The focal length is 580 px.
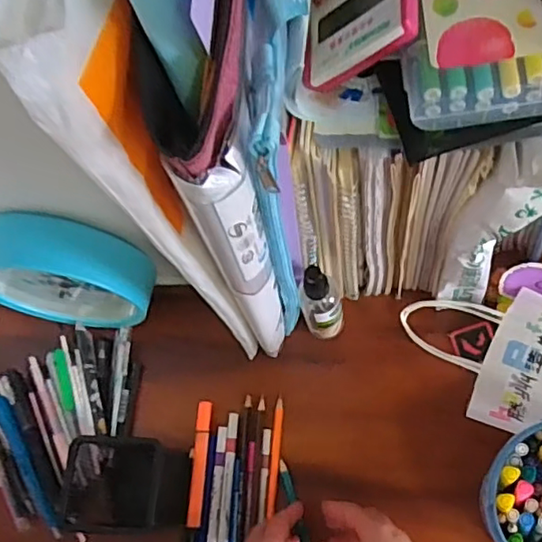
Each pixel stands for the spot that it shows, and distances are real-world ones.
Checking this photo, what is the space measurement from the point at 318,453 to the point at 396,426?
0.275ft

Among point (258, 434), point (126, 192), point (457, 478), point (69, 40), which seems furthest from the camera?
point (258, 434)

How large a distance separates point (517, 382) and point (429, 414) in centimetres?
9.4

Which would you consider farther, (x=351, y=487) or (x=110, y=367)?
(x=110, y=367)

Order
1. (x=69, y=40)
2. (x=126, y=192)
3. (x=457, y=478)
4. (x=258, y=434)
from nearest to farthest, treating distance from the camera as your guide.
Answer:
1. (x=69, y=40)
2. (x=126, y=192)
3. (x=457, y=478)
4. (x=258, y=434)

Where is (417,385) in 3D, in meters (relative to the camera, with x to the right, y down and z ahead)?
(0.149, 0.118, 0.564)

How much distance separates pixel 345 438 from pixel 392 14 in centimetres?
38.4

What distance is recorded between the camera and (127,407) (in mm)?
622

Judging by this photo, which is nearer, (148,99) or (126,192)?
(148,99)

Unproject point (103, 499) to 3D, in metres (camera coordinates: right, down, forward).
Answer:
(-0.166, 0.235, 0.599)

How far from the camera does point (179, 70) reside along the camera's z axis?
29.7 cm

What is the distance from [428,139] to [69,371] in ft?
1.447

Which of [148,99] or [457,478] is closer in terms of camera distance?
[148,99]

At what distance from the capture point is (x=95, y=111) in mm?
287

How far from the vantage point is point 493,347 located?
1.740 ft

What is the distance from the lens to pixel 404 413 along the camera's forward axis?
0.557 m

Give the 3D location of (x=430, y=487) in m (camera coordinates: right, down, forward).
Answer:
(0.155, 0.212, 0.526)

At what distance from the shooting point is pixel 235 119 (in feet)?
1.022

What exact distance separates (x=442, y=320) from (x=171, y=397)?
0.964 ft

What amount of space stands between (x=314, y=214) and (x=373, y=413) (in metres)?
0.230

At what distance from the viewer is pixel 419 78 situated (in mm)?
346

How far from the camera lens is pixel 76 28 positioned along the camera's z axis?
27.3 cm

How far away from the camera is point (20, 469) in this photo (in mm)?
604
